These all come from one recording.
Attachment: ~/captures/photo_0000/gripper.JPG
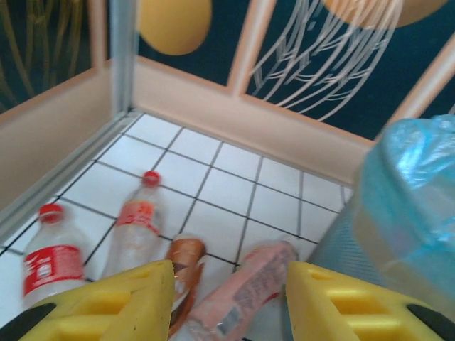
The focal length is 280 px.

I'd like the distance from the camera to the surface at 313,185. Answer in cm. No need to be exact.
63
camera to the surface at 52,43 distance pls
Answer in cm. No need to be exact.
43
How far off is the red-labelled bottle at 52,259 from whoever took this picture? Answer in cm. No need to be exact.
31
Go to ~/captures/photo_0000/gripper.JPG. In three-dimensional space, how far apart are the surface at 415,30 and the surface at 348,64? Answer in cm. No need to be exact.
12
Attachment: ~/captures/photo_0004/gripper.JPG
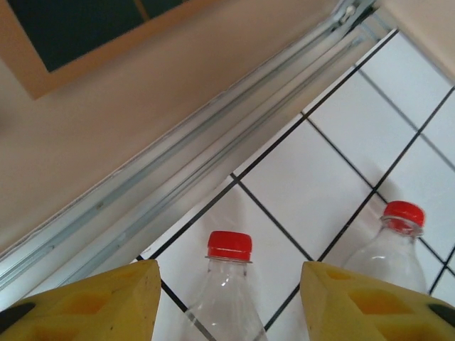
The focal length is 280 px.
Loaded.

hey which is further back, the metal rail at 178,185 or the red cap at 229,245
metal rail
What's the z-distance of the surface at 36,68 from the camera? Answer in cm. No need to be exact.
11
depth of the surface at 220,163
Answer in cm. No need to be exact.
25
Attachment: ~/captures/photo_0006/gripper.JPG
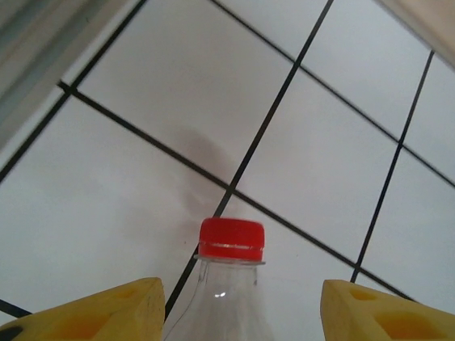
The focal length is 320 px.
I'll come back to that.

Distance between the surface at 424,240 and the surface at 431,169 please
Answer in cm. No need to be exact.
6
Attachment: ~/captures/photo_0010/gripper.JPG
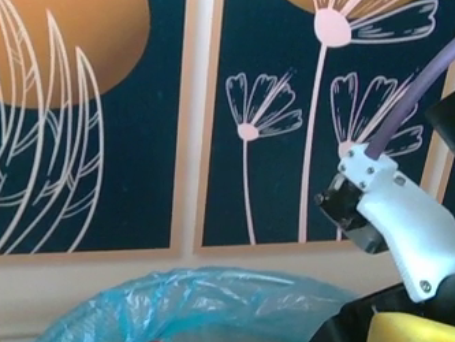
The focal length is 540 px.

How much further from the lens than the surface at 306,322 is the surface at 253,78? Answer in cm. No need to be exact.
27
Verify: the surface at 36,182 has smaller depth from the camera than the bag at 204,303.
No
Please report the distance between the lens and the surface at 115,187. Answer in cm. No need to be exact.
67
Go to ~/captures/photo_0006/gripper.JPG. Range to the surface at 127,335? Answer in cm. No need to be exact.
7
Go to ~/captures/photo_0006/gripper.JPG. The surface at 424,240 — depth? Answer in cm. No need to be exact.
23
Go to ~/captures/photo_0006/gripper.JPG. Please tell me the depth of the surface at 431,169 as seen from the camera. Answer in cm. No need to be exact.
24
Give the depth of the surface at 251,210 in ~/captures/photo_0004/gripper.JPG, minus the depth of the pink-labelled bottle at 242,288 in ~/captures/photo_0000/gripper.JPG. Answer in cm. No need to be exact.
-10
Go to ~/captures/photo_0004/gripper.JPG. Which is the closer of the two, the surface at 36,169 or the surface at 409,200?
surface at 36,169
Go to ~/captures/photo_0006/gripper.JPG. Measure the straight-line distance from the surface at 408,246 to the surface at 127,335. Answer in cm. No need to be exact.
22
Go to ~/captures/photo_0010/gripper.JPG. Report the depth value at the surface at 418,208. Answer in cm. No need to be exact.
28
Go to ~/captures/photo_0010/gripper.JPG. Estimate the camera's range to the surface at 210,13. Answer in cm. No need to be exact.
61
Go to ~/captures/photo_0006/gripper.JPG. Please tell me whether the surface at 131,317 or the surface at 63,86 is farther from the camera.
surface at 63,86
